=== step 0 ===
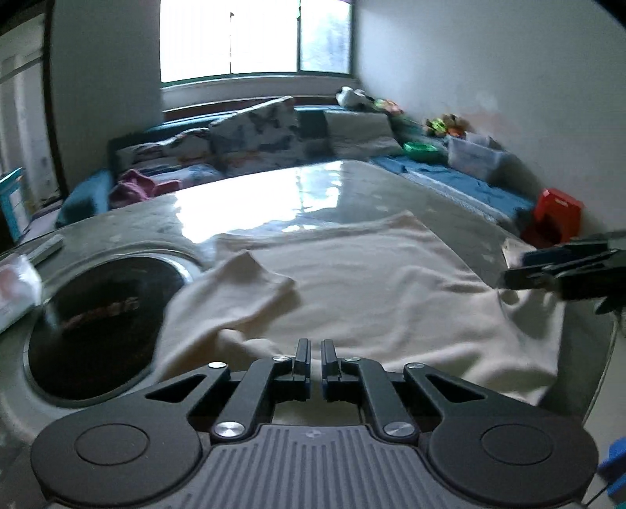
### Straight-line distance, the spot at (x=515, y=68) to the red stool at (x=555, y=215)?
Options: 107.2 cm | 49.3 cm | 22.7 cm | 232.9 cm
107.2 cm

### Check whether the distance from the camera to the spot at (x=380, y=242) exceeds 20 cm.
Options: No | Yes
Yes

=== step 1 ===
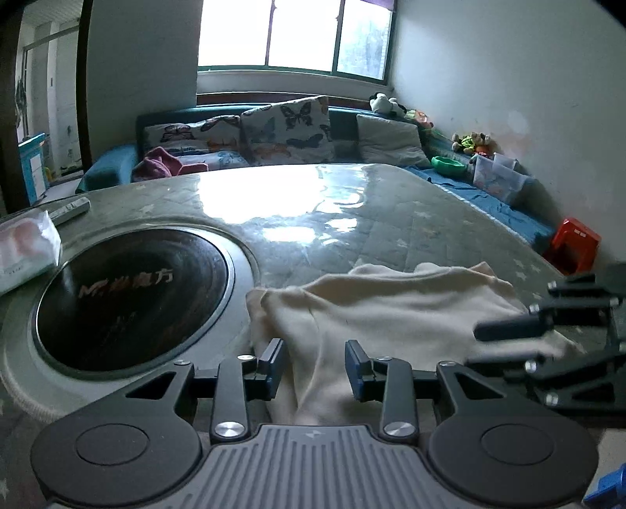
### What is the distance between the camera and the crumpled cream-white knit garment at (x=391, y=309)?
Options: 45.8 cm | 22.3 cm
22.3 cm

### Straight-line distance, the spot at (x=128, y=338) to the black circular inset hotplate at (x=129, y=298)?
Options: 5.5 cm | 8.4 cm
5.5 cm

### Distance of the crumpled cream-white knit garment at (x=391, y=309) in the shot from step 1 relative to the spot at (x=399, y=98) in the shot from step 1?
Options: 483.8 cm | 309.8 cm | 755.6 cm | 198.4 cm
309.8 cm

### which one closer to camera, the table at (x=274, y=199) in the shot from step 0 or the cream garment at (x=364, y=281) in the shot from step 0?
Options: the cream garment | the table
the cream garment

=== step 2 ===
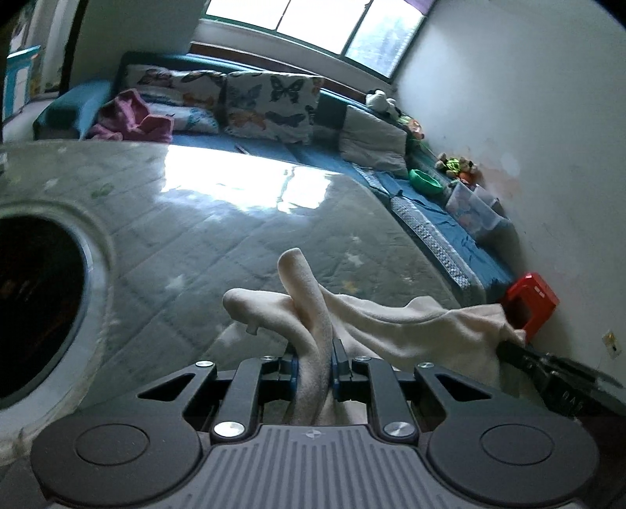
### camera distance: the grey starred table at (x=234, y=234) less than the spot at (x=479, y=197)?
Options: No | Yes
Yes

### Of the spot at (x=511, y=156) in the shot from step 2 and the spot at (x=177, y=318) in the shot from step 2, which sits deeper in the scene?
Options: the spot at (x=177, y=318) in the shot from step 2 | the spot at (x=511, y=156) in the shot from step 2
the spot at (x=511, y=156) in the shot from step 2

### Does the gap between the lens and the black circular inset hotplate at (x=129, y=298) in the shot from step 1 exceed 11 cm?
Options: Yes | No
Yes

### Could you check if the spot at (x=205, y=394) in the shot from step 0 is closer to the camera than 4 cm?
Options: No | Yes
No

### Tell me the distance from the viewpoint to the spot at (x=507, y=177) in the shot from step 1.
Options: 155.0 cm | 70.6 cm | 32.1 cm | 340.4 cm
155.0 cm

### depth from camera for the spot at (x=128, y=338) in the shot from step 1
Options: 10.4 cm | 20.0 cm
20.0 cm

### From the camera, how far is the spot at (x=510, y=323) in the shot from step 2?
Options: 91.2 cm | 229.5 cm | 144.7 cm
144.7 cm

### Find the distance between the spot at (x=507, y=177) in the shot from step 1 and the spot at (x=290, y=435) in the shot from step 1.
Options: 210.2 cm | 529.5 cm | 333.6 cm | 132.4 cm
210.2 cm

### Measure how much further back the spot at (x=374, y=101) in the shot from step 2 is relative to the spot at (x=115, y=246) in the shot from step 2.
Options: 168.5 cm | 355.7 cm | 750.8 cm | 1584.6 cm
168.5 cm

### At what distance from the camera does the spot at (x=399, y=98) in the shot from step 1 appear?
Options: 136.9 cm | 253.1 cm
253.1 cm

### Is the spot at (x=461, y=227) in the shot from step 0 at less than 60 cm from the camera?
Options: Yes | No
Yes

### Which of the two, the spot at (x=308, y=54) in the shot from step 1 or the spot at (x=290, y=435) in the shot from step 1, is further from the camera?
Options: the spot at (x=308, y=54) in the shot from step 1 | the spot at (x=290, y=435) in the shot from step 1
the spot at (x=308, y=54) in the shot from step 1

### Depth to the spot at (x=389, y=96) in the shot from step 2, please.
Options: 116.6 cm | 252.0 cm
252.0 cm

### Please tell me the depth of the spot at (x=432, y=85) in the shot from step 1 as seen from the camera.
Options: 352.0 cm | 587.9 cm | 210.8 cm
210.8 cm

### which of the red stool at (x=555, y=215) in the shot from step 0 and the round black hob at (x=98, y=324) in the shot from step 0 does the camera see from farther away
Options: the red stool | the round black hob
the red stool

